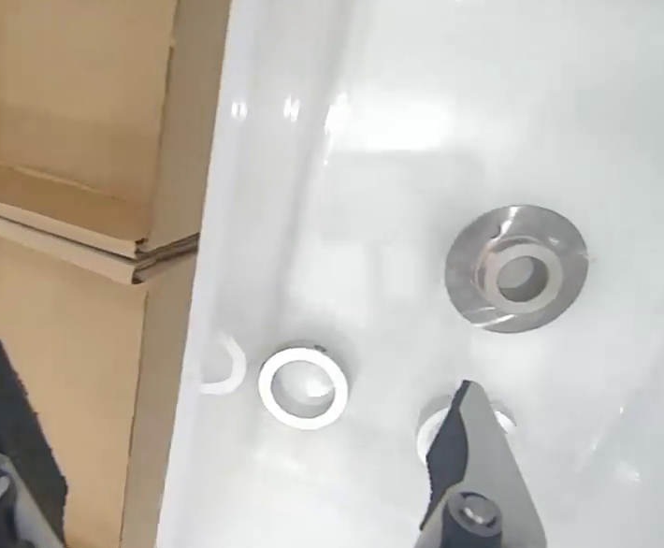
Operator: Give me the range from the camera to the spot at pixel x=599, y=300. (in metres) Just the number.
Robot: 0.226
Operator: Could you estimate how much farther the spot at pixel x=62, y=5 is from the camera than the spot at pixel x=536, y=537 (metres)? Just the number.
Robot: 0.145
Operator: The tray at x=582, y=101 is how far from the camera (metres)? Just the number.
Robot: 0.213
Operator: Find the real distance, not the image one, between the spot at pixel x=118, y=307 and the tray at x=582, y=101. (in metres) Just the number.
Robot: 0.247
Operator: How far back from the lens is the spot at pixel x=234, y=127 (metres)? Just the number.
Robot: 0.231
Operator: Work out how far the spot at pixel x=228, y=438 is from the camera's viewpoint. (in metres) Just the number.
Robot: 0.272
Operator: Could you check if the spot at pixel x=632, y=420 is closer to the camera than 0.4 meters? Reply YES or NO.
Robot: YES.
